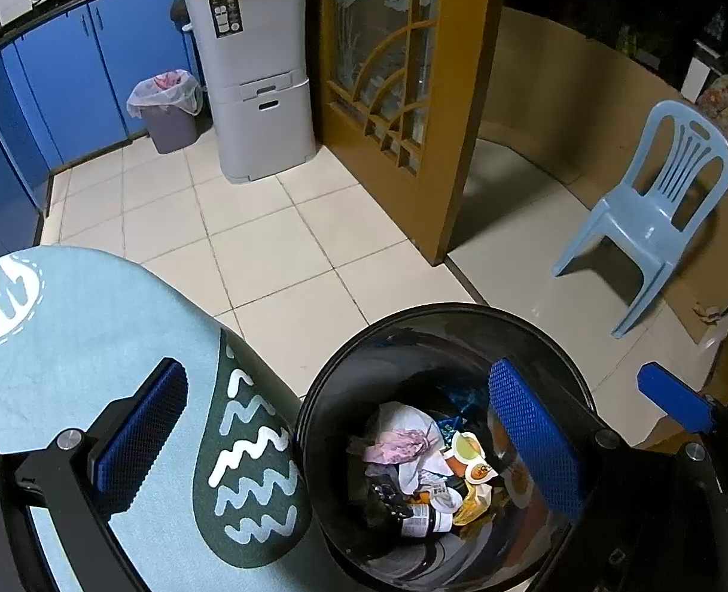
Can you tell how far the spot at pixel (120, 11) is from the camera? Round it. Use a full sentence. The camera sees the spot at pixel (120, 11) at a depth of 88 cm.
Find out if the spot at pixel (173, 439) is farther than 7 cm from the camera
True or false? true
How far does the spot at pixel (510, 397) lie from the point of view of this shot? Round it. Use a full sentence. Relative to the camera, the spot at pixel (510, 397) sits at a depth of 10 cm.
Relative to the camera, is the spot at pixel (374, 109) nearer than the spot at pixel (439, 503)? True or false? false
Camera-wise, the spot at pixel (246, 46) or the spot at pixel (314, 109), which is closer? Use a full sentence. Comparing the spot at pixel (246, 46) with the spot at pixel (314, 109), the nearer to the camera is the spot at pixel (246, 46).
Tell me the distance between the spot at pixel (246, 46) and the spot at pixel (374, 109). Round it. Use a full sentence. A string stretched from the spot at pixel (246, 46) to the spot at pixel (374, 109) would measure 42 cm.
Any idea how far the spot at pixel (314, 109) is from the spot at pixel (510, 397)? Round it. Use a full sentence. The real-world distance between the spot at pixel (314, 109) and the spot at pixel (510, 397) is approximately 138 cm.
